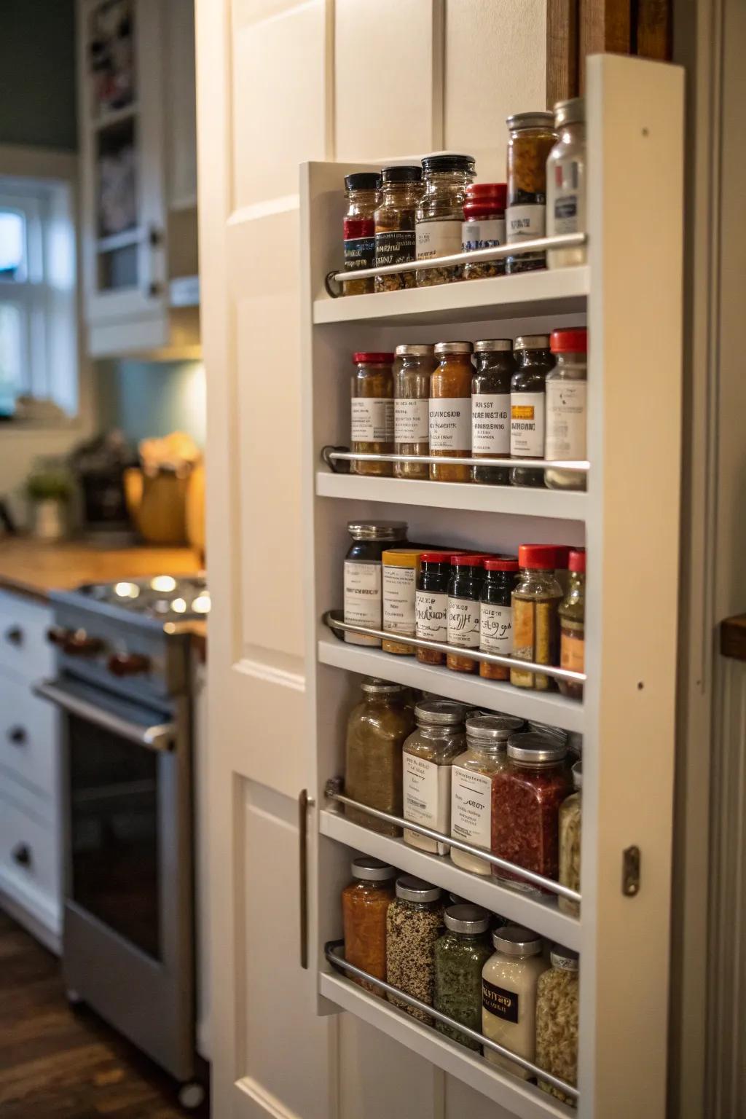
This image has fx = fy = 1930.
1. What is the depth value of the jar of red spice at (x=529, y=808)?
~1.35 m.
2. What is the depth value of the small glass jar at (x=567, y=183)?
~1.27 m.
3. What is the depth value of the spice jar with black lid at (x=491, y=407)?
~1.36 m.
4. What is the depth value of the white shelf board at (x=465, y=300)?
~1.34 m.
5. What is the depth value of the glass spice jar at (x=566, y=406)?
~1.29 m.
